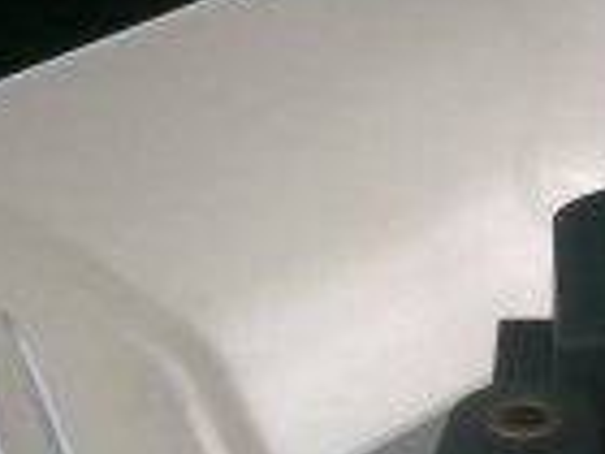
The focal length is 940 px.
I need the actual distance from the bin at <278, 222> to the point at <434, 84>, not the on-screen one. 3.4 in
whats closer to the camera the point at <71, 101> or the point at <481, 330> The point at <71, 101>
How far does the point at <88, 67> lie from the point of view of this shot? 12.8 in
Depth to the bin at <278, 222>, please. 15.6 in
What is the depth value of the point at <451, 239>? 16.8 in
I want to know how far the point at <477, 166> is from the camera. 16.7 in
